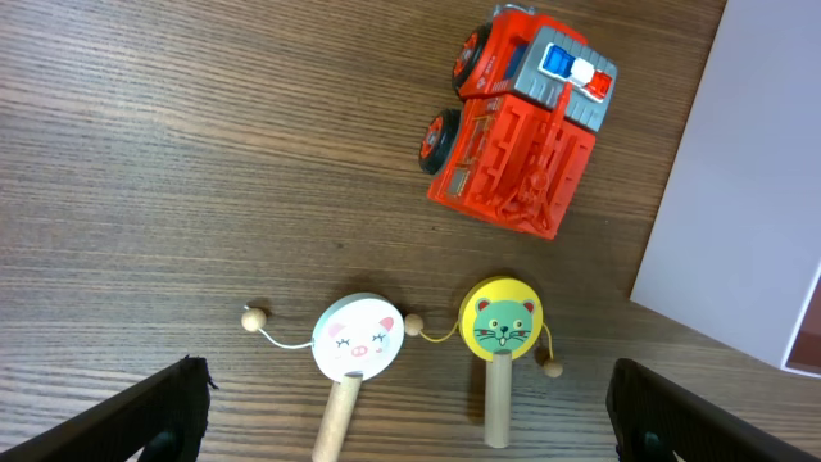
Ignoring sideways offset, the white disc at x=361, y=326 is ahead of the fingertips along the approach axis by 10 centimeters.
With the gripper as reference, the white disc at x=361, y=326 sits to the left.
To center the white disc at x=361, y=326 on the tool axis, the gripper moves 3 centimeters to the left and 7 centimeters down.
